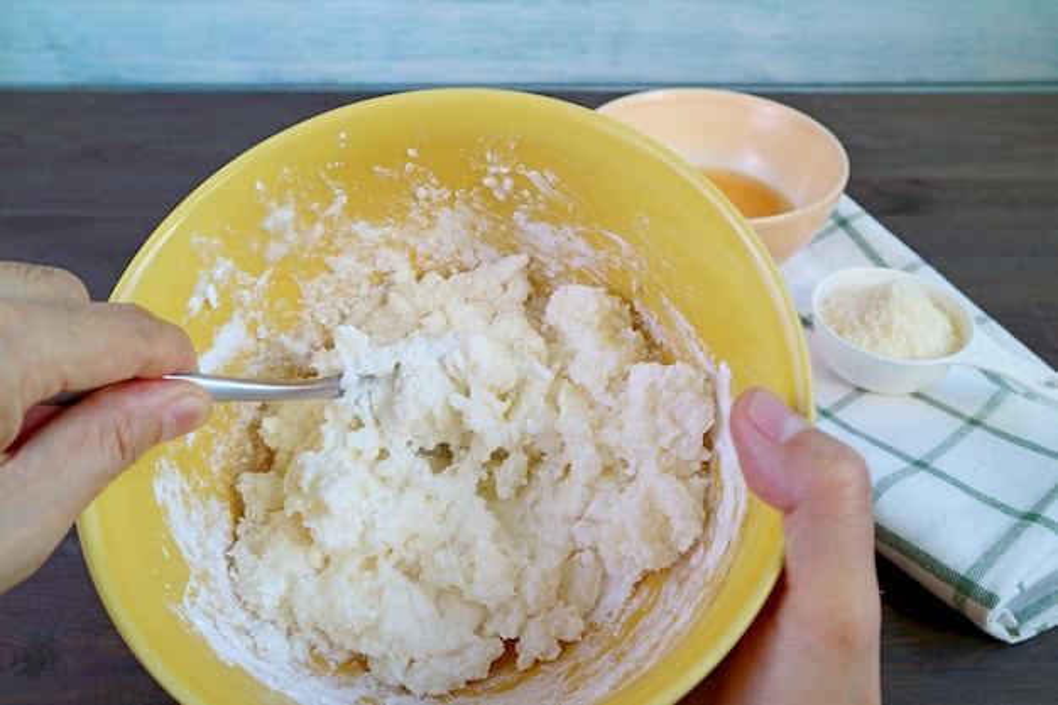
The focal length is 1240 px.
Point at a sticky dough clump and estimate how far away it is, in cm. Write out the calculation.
Location: (469, 479)
Edges: (249, 607), (685, 364)
Span in the image = sqrt((685 - 249)^2 + (607 - 364)^2) = 499 px
True span ≈ 14.6 cm
Distance = focal length * true span / span in the image = 1240 * 14.6 / 499 = 36.3 cm
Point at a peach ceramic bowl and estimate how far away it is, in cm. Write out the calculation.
Location: (749, 154)
Edges: (627, 95), (835, 203)
Span in the image = sqrt((835 - 627)^2 + (203 - 95)^2) = 234 px
True span ≈ 9.0 cm
Distance = focal length * true span / span in the image = 1240 * 9.0 / 234 = 47.7 cm
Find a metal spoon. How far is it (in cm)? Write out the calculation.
Location: (240, 388)
Edges: (44, 401), (338, 388)
Span in the image = sqrt((338 - 44)^2 + (401 - 388)^2) = 294 px
True span ≈ 8.2 cm
Distance = focal length * true span / span in the image = 1240 * 8.2 / 294 = 34.6 cm
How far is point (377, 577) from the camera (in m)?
0.353
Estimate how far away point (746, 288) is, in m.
0.332
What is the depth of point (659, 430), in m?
0.355
